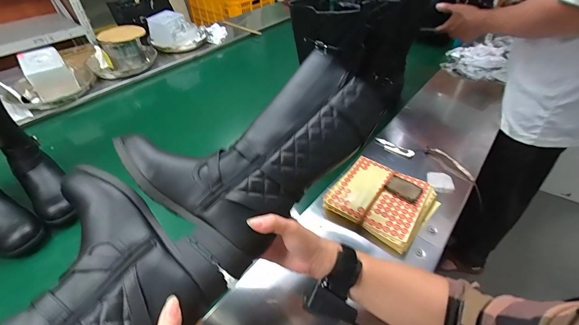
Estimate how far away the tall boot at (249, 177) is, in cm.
43.6
